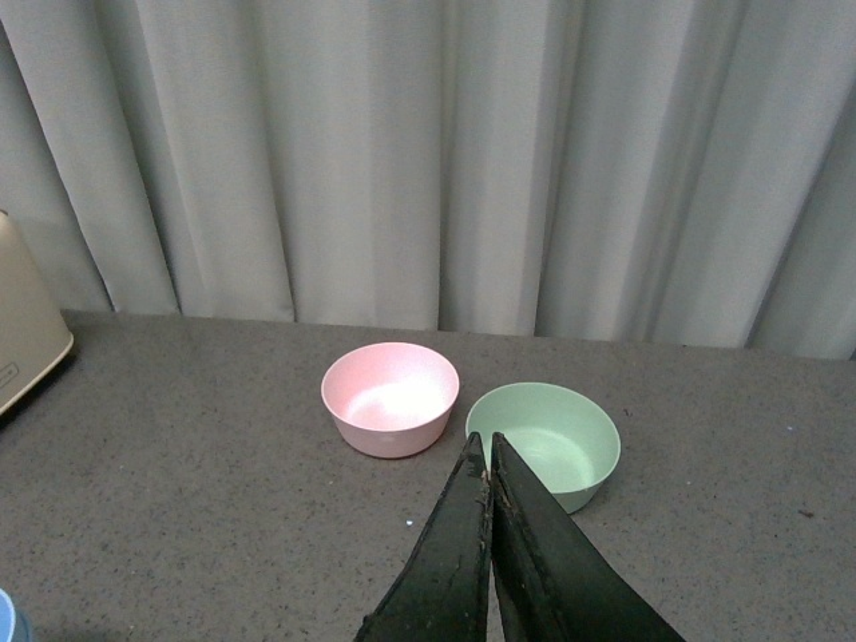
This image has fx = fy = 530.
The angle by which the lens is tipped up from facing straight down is 58 deg.
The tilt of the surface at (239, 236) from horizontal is 83 deg.
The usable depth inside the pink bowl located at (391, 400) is 4 cm.
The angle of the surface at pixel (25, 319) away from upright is 1 deg.
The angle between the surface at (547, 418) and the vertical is 21 deg.
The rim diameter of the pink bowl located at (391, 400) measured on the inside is 11 cm.
